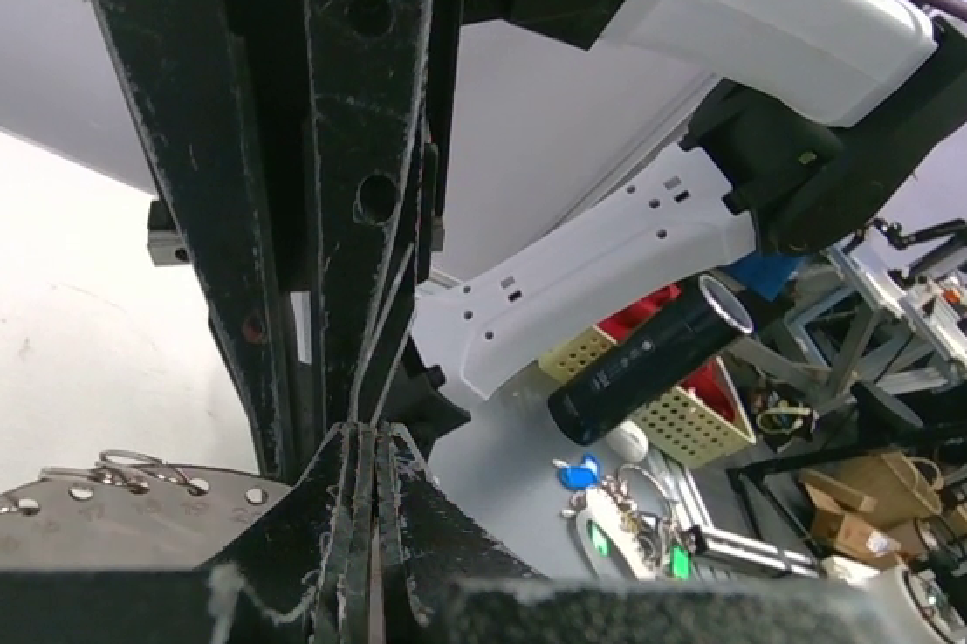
Operator: I'm about to grab the black cylinder near (699, 322). How wide is it?
Robot: 2.5 in.
Operator: The black cylinder near (699, 322) length?
Robot: 8.2 in.
Operator: From this vantage point, how far off is the black cylinder near (699, 322)?
Robot: 27.4 in.
Operator: If you stretched a string from the black cylinder near (699, 322) straight to the yellow basket near (690, 431), how long would it be?
Robot: 9.0 in.
Operator: Depth estimate for the yellow basket near (690, 431), please.
Robot: 34.5 in.
